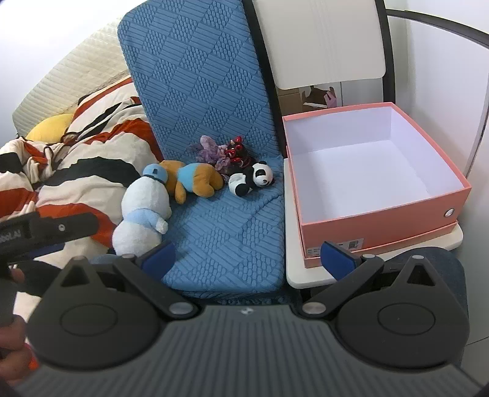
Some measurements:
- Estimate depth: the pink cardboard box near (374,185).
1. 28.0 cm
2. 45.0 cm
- 2. 45.0 cm
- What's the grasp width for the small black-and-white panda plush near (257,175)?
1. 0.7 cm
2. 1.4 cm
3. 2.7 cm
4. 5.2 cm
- 4. 5.2 cm
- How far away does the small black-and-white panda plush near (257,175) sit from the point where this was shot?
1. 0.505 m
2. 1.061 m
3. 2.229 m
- 1. 0.505 m
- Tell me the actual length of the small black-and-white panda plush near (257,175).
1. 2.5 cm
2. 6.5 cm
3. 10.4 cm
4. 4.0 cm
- 3. 10.4 cm
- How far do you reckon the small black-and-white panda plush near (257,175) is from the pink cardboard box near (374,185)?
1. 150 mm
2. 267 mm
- 2. 267 mm
